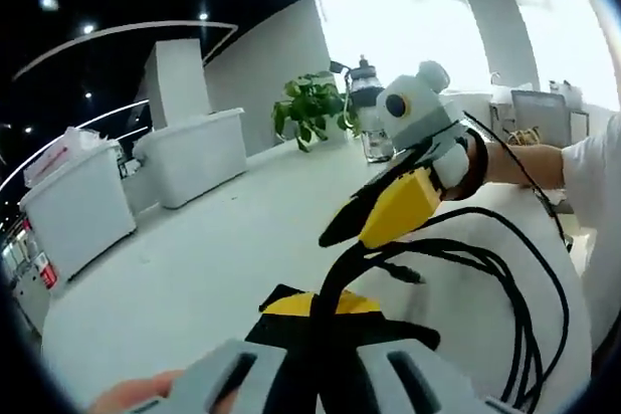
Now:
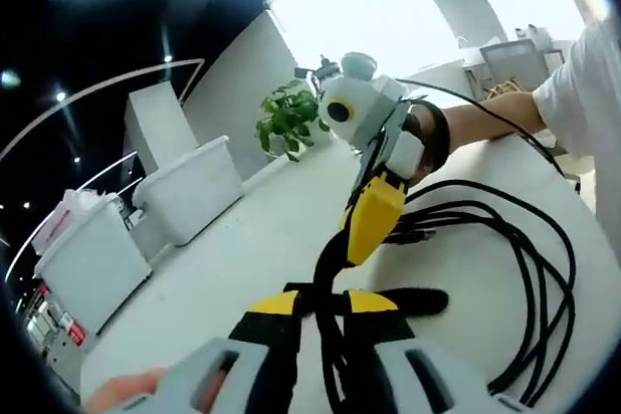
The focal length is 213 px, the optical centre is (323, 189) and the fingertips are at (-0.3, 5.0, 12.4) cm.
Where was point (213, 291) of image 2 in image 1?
[195, 268]
